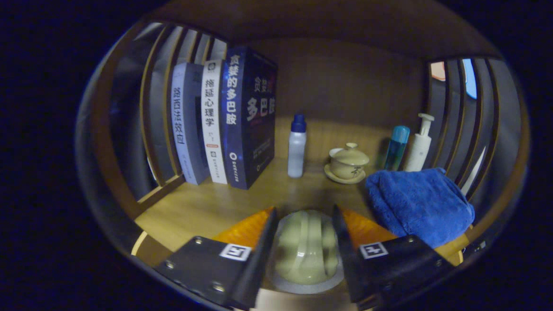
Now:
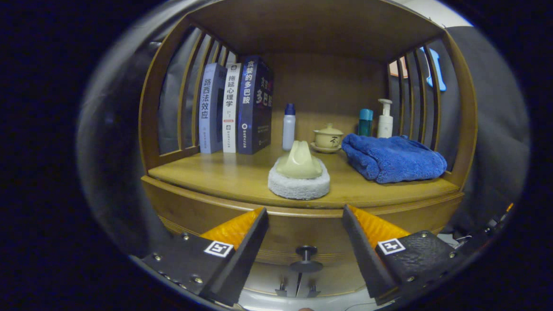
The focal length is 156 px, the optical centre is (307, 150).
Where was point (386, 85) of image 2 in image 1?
[425, 87]
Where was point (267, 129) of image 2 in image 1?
[269, 145]
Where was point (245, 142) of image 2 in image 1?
[237, 175]
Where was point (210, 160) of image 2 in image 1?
[198, 203]
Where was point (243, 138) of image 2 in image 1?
[234, 171]
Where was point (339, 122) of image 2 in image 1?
[363, 135]
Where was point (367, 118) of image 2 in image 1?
[401, 140]
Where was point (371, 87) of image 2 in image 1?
[406, 89]
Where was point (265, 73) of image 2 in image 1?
[261, 69]
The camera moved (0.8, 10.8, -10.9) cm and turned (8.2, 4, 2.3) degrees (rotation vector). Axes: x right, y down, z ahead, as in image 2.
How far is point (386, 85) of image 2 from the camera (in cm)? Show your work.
Match in image 1: (425, 87)
Lens distortion: too large to triangulate
Depth ≈ 44.3 cm
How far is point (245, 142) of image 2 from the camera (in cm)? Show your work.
Match in image 1: (237, 175)
Lens distortion: too large to triangulate
Depth ≈ 33.2 cm
